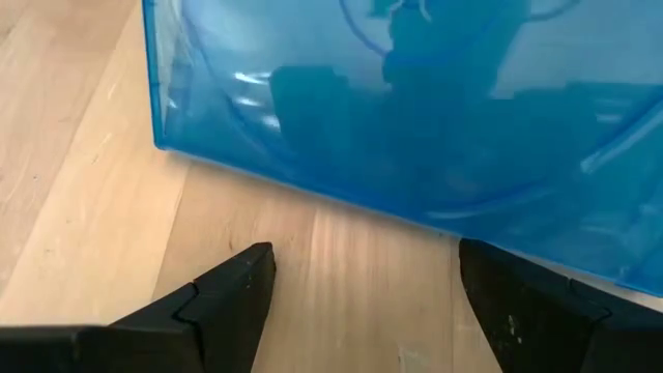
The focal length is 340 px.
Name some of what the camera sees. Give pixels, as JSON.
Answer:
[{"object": "translucent blue case", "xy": [415, 114]}]

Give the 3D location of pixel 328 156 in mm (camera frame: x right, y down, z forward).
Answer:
(-2, -10, 100)

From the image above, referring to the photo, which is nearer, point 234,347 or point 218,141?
point 234,347

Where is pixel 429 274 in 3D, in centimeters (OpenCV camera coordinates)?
(2.8, 2.5, 9.8)

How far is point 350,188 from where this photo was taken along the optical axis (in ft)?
0.33

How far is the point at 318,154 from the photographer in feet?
0.33

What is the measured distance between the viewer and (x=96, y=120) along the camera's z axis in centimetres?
10.8

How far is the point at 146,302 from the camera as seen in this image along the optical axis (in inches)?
3.68

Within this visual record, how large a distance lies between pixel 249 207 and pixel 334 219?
0.03 m

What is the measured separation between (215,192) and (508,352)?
91 mm

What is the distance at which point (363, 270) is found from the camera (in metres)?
0.10

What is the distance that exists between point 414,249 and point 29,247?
11.2 centimetres

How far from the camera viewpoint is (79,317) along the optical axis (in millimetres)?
91

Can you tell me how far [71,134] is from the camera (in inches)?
4.17

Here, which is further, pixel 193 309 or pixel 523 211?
pixel 523 211

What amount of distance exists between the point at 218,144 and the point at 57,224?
52 millimetres

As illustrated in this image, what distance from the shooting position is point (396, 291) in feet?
0.32
